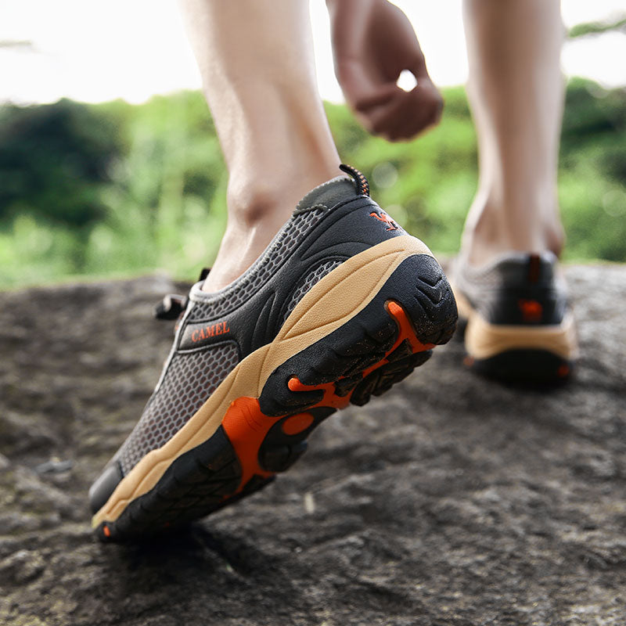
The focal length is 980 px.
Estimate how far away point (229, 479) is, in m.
0.596
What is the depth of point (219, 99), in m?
0.598
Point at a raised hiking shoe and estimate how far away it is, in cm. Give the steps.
Location: (277, 360)
Opposite edges: (98, 535), (408, 235)
Size in pixels = √((408 − 98)² + (535 − 235)²) = 431 px
Real size ≈ 25.2 cm
Distance = focal length × real size / size in pixels = 980 × 25.2 / 431 = 57.3 cm
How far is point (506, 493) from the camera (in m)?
0.731
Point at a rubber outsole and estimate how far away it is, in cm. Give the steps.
Location: (299, 401)
Opposite edges: (102, 539), (446, 286)
Size in pixels = √((446 − 102)² + (539 − 286)²) = 427 px
Real size ≈ 24.8 cm
Distance = focal length × real size / size in pixels = 980 × 24.8 / 427 = 56.9 cm
